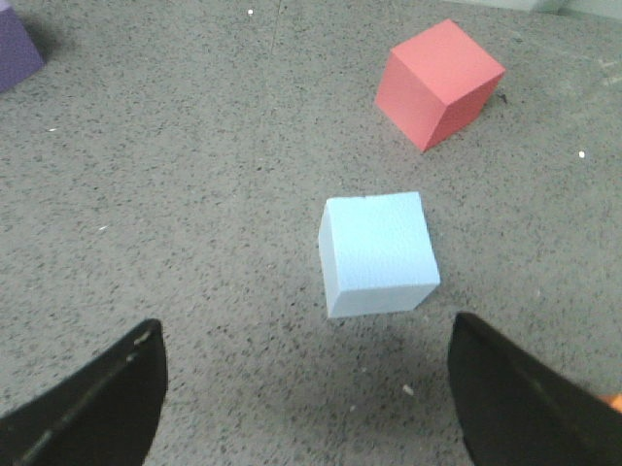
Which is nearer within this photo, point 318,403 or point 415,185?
point 318,403

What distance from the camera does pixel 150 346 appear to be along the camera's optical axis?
0.313 ft

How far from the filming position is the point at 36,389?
0.951 feet

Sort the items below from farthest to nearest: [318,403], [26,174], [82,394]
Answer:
[26,174], [318,403], [82,394]

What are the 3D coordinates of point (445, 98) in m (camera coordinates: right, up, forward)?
(0.096, 0.086, 0.335)

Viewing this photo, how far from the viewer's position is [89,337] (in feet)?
1.001

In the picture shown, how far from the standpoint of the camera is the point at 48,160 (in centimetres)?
35.6

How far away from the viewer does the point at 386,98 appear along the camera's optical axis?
1.268 ft

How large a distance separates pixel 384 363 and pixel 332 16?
311 mm

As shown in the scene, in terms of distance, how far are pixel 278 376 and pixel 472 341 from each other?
225 mm

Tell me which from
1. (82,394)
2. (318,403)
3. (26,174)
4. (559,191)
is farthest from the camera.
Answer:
(559,191)

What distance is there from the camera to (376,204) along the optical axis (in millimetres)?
295

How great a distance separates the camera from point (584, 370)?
0.320 m

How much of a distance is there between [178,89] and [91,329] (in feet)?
0.654

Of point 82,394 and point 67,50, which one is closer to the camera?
point 82,394

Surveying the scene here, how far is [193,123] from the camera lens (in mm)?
381

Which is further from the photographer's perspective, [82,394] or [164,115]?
[164,115]

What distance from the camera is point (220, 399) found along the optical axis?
295mm

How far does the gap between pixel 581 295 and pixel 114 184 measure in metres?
0.345

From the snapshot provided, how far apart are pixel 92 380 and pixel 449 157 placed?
349 mm

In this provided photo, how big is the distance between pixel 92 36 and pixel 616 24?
48.8 cm

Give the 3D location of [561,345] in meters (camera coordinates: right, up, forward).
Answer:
(0.171, -0.083, 0.326)

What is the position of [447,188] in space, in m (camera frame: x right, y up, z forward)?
(0.109, 0.026, 0.373)
